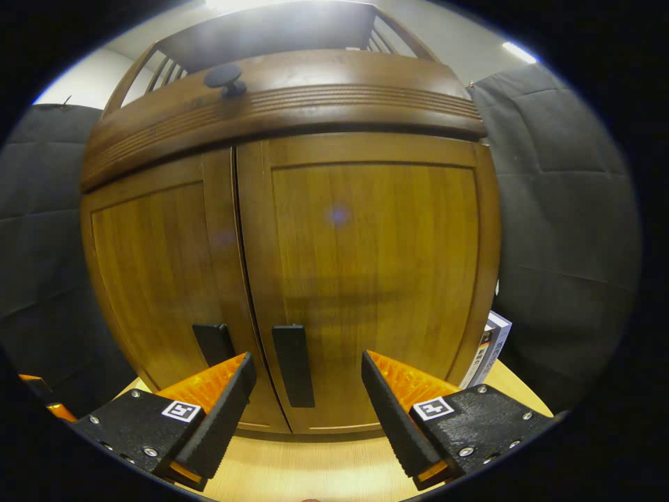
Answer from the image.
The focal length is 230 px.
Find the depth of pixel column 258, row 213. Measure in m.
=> 0.195
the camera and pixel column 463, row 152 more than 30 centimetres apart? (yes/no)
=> No
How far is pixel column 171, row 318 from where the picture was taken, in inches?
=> 8.3
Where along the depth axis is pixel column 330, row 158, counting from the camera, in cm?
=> 18.7
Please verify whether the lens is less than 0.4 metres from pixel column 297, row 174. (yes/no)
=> Yes
